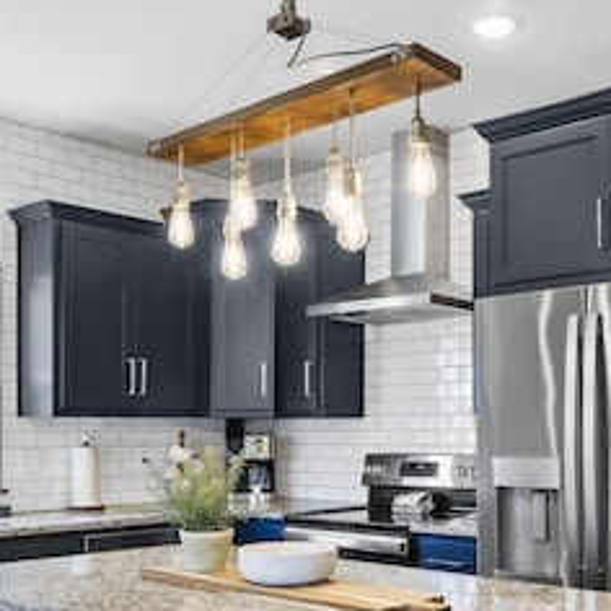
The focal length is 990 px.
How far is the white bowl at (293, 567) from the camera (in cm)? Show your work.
Edge pixels: (236, 563), (337, 563)
Physical size ≈ 24.9 cm
Size in the image = 337 − 236 = 101 px
Distance from the camera = focal length × physical size ÷ size in the image = 990 × 24.9 ÷ 101 = 244.1 cm
